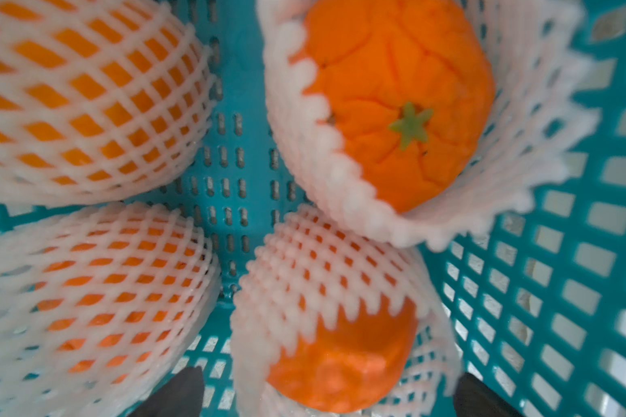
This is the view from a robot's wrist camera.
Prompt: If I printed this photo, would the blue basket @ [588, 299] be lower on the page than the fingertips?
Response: No.

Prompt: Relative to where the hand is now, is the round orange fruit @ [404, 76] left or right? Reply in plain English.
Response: I'd say right.

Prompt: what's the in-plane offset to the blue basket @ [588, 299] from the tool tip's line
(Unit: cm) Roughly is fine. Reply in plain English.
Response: You'd go 7 centimeters to the right and 4 centimeters up.

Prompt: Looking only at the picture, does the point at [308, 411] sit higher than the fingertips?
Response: No.

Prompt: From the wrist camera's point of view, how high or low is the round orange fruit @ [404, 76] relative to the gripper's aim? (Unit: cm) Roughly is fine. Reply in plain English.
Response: Jog 9 centimeters up.

